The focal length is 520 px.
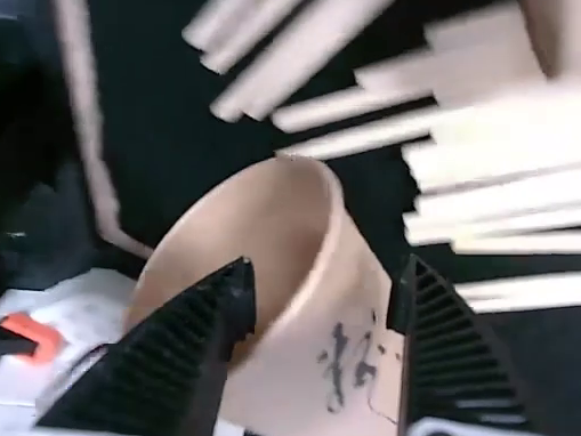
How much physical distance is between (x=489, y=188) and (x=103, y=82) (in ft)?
0.424

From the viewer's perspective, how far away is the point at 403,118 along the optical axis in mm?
161

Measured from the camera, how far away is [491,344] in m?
0.102

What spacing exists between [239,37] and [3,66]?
7.2 cm

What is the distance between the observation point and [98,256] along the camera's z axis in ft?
0.638

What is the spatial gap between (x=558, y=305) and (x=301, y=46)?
0.137m

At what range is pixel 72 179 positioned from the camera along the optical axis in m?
0.176

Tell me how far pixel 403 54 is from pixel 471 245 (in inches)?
2.92

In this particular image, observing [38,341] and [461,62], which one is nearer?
[461,62]

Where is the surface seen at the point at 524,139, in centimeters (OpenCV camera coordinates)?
(7.3, -2.5, 16.4)

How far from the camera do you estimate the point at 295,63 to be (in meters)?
0.154

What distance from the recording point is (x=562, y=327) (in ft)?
0.668

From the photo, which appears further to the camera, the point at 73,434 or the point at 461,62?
the point at 461,62

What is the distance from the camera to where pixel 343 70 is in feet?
0.508

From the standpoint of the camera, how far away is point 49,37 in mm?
155

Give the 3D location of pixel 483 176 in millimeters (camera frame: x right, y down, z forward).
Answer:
(63, -14, 171)

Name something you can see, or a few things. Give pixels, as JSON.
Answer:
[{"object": "tipped cup", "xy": [268, 273]}]

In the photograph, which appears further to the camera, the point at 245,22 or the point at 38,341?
the point at 38,341
